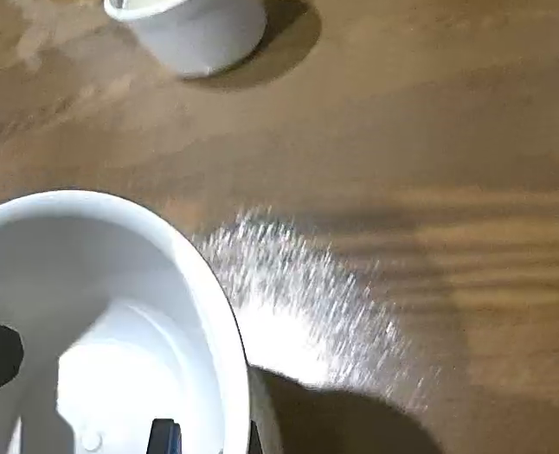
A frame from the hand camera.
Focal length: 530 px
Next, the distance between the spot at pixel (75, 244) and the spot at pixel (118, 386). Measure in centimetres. The distance is about 4.5 cm.
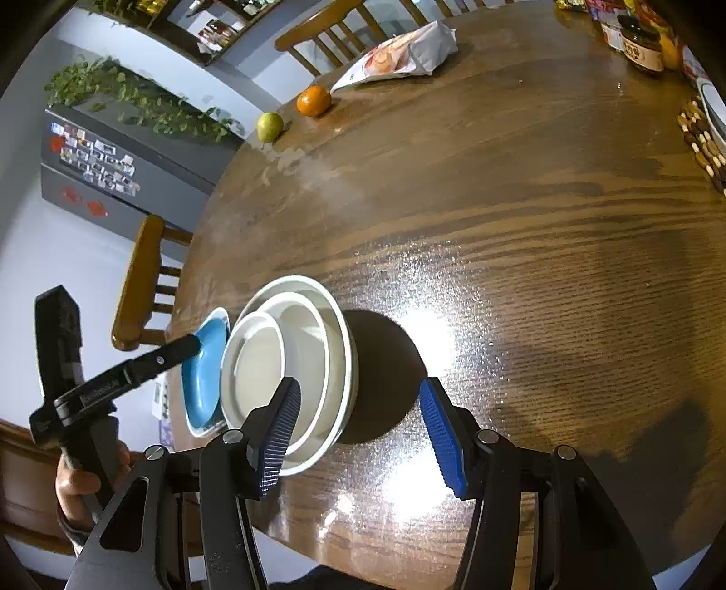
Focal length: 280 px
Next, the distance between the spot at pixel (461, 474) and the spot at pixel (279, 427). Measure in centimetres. The distance is about 6.2 cm.
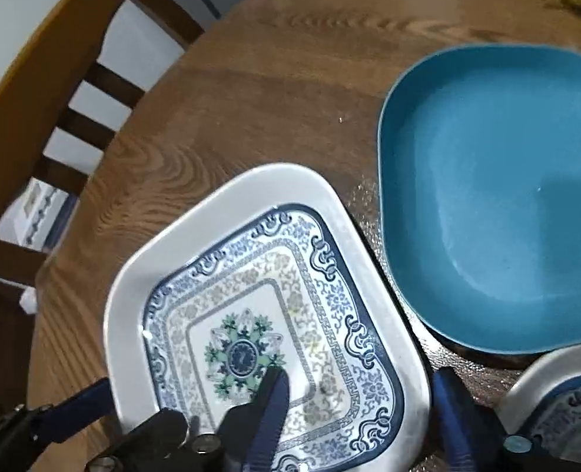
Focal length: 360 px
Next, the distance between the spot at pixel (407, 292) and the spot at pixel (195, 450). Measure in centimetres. The distance is about 8.0 cm.
